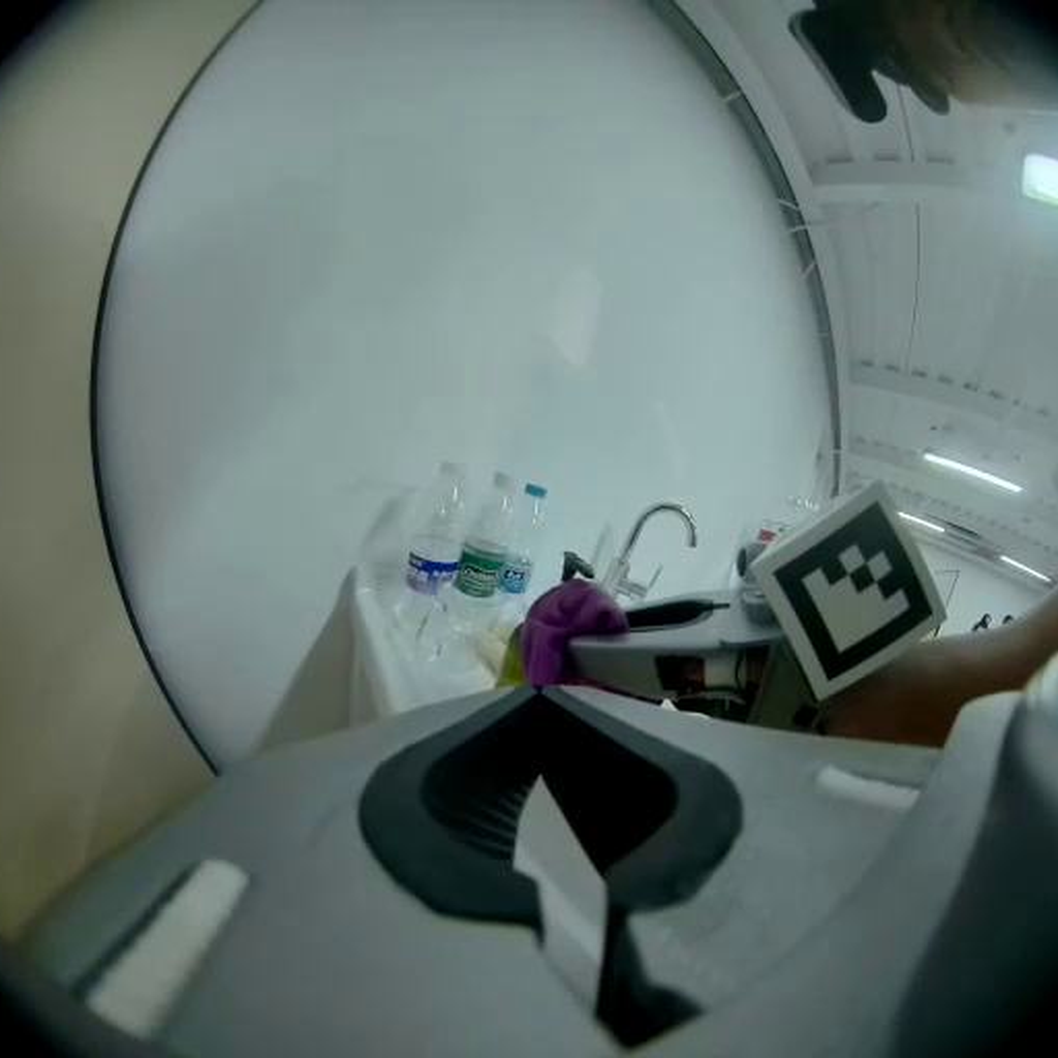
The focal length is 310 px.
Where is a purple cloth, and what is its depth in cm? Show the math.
Location: (569, 612)
Endpoints: (523, 661), (606, 595)
Size in the image = √((606 − 523)² + (661 − 595)²) = 106 px
Actual size ≈ 6.9 cm
Depth = focal length × actual size / size in the image = 310 × 6.9 / 106 = 20.2 cm
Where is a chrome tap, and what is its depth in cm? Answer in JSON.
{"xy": [616, 581], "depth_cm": 65.4}
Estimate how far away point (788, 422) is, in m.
1.358
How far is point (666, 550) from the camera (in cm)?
87.0
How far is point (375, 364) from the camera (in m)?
0.337
